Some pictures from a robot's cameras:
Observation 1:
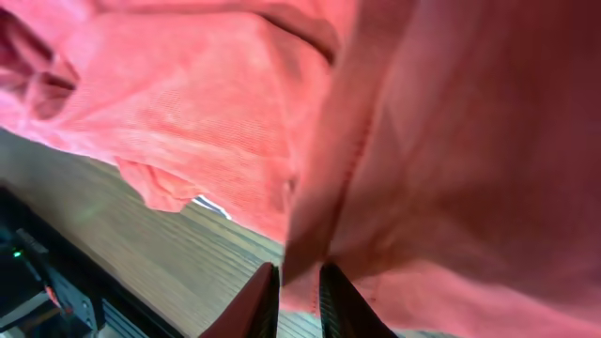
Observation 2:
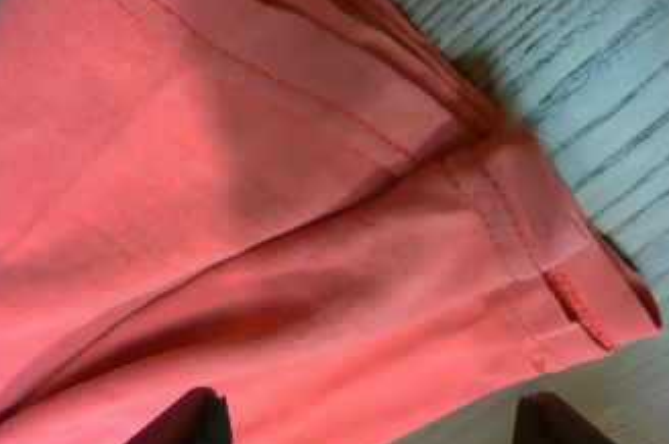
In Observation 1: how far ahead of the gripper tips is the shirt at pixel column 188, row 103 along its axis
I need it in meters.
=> 0.038
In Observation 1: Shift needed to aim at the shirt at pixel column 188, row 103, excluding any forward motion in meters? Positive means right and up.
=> -0.040, 0.046
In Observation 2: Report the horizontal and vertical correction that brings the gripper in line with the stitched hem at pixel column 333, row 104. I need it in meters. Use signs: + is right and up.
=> -0.008, 0.029
